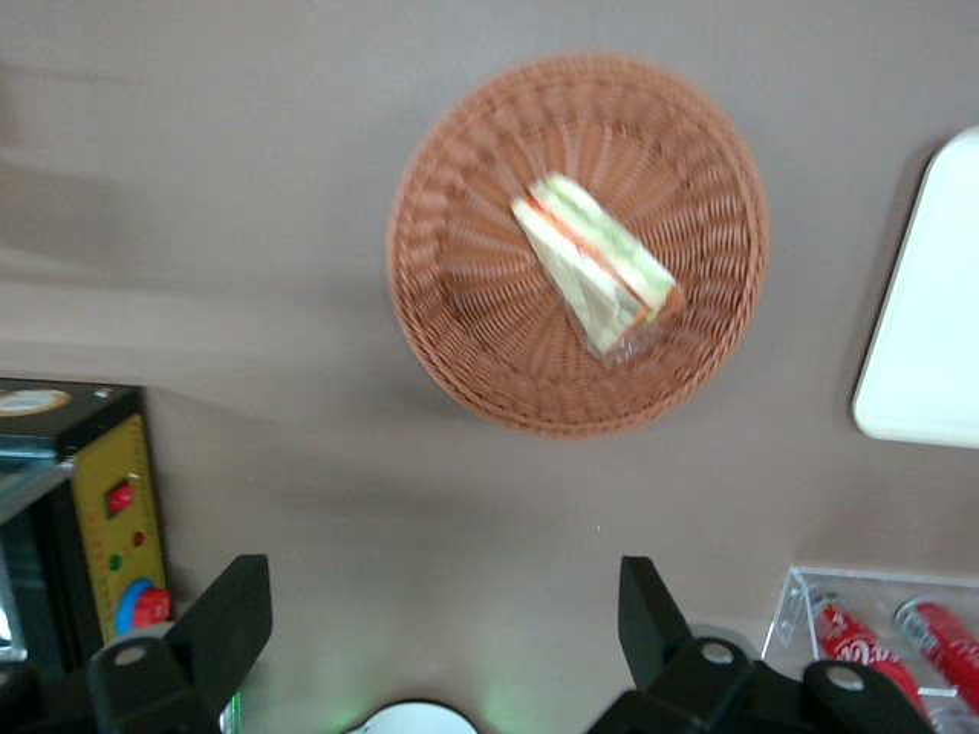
[request] What's the gripper-frame vertical offset between the gripper's line and the round reddish-brown woven basket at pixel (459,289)?
[reply] 6.7 centimeters up
[request] The sandwich on the left side of the tool? Return a boolean.
[reply] false
[request] would 20 centimeters of forward travel leave the gripper short of the round reddish-brown woven basket
Return a boolean.
[reply] true
[request] Tool tip moves 40 centimeters along its heading. Still short of the sandwich afterwards? Return a boolean.
[reply] false
